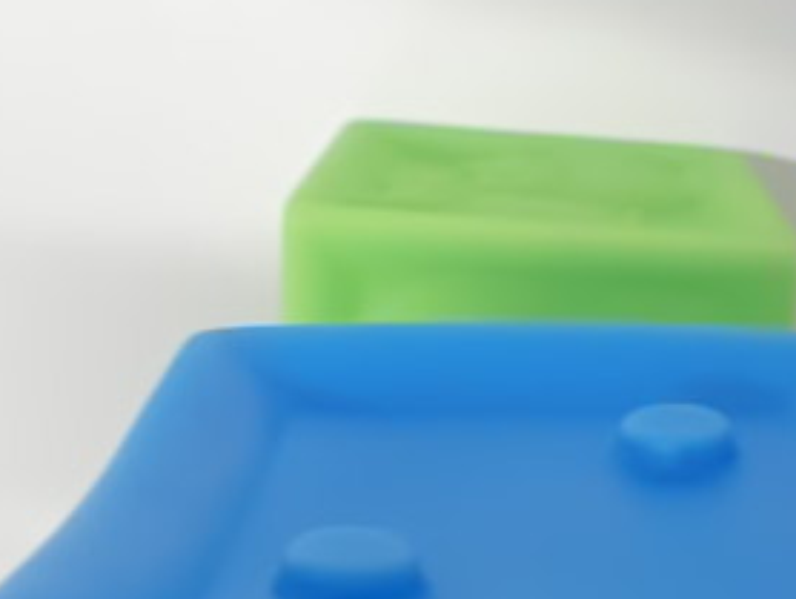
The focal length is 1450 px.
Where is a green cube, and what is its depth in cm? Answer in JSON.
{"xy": [419, 224], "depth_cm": 14.2}
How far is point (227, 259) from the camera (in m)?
0.194
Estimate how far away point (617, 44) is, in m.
0.186
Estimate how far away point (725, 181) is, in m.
0.175
